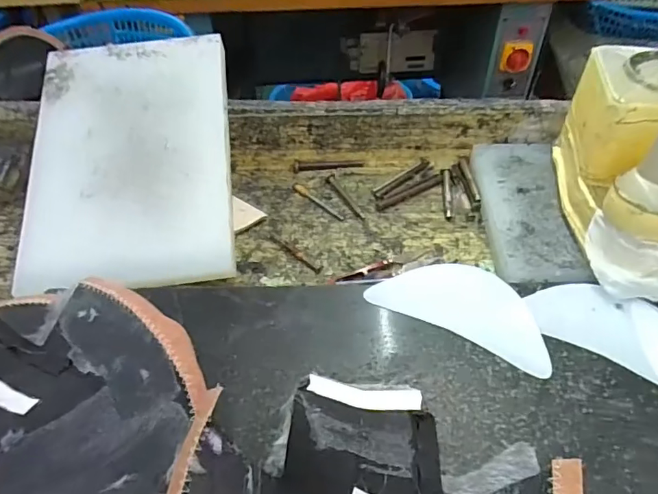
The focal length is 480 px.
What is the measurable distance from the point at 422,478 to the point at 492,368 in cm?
10.8

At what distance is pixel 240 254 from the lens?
491mm

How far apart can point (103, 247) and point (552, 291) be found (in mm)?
401

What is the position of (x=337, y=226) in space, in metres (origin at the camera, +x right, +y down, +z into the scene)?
(0.009, -0.022, 0.516)

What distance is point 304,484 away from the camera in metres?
0.291

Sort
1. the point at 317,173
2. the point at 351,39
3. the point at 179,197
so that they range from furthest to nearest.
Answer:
the point at 351,39 > the point at 317,173 > the point at 179,197

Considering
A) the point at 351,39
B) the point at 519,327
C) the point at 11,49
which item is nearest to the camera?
the point at 519,327

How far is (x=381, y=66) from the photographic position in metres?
1.218

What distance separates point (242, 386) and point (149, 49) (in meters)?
0.411

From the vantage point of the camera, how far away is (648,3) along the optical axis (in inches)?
48.93

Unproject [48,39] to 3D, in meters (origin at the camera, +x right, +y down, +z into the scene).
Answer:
(-0.600, -0.444, 1.030)

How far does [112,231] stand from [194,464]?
0.255m

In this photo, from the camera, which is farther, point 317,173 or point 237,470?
point 317,173

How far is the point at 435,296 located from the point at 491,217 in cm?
12.6

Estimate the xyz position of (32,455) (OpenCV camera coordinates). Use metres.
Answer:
(-0.169, 0.119, 0.275)

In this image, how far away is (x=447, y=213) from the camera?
1.708ft

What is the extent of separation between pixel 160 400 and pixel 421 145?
1.328ft

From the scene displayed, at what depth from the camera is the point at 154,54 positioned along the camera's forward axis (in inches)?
21.73

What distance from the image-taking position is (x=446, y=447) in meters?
0.323

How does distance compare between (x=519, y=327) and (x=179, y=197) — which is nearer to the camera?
(x=519, y=327)

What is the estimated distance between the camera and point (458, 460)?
316 mm

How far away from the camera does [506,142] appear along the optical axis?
562 mm

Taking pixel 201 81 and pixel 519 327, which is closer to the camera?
pixel 519 327
